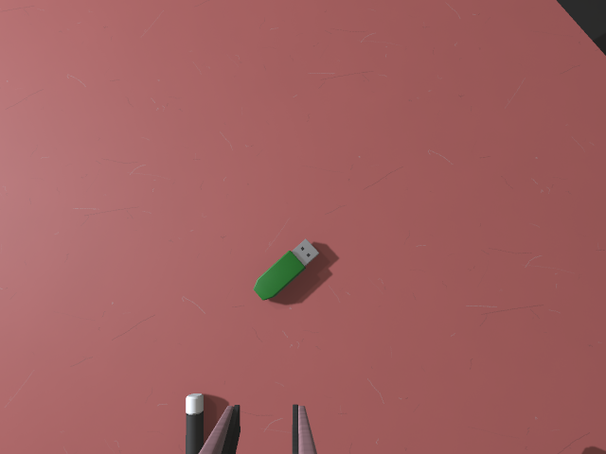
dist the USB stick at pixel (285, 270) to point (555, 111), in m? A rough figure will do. 0.20 m
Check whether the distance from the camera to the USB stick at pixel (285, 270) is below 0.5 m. yep
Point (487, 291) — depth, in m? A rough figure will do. 0.22 m
